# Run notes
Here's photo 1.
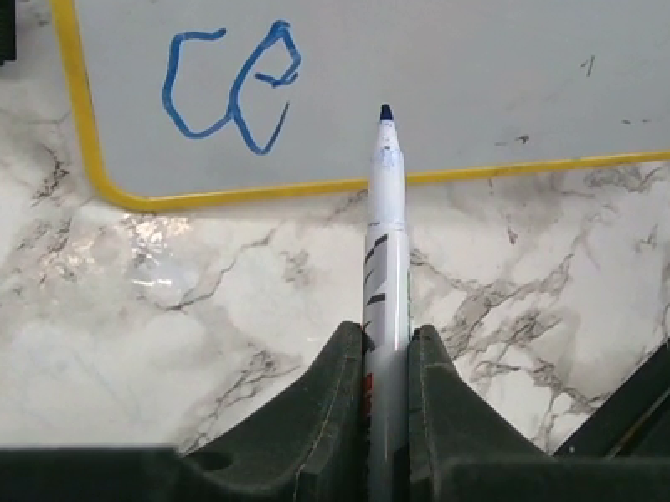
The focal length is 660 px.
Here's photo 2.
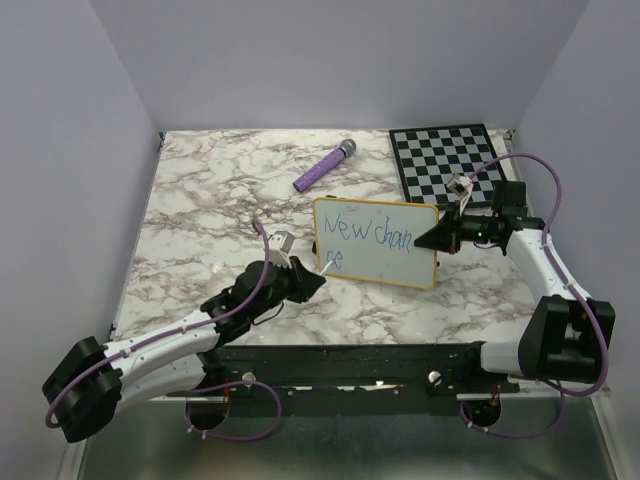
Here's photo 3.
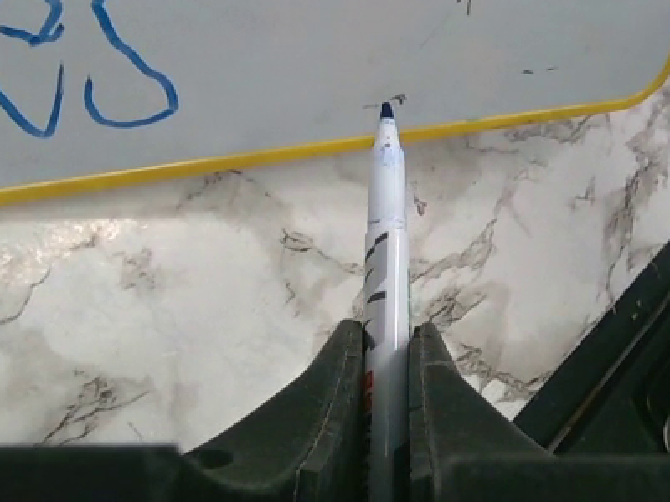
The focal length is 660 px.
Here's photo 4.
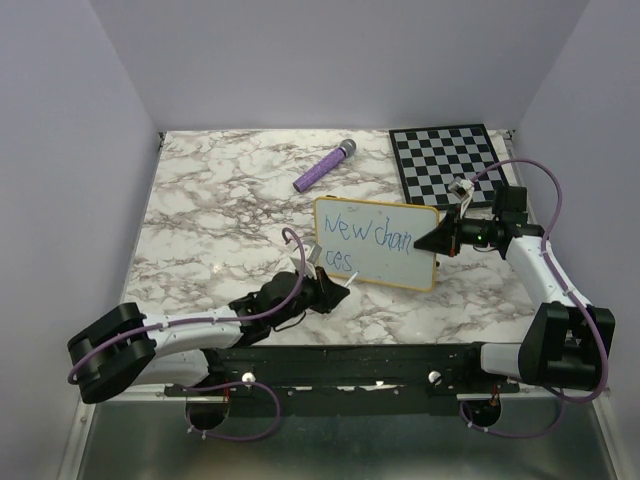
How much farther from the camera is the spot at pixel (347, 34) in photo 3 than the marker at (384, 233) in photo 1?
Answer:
6.3 cm
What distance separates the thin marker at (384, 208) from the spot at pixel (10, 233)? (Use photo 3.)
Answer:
about 12.9 cm
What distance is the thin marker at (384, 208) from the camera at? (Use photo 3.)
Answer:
about 14.4 cm
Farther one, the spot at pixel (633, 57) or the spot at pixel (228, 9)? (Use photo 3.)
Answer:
the spot at pixel (633, 57)
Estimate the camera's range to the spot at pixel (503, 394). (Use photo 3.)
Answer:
about 30.1 cm
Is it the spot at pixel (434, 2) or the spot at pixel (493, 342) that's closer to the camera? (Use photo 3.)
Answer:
the spot at pixel (434, 2)
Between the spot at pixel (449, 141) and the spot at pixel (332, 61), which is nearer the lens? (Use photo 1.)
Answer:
the spot at pixel (332, 61)
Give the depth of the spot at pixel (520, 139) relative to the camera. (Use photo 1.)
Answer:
about 27.2 cm
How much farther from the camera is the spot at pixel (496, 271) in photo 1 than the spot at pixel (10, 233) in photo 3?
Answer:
11.9 cm
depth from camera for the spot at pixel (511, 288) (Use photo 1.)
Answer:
about 33.5 cm
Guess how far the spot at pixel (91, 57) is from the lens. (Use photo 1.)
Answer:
about 19.9 cm
